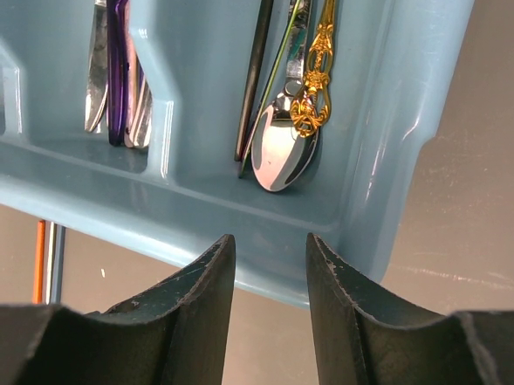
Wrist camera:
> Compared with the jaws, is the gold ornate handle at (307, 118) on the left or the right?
right
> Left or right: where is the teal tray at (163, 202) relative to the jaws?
left
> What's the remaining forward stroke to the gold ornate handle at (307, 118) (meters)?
0.091
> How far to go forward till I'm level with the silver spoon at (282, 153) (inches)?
3.0
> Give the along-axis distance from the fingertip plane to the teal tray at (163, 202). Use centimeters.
4.1
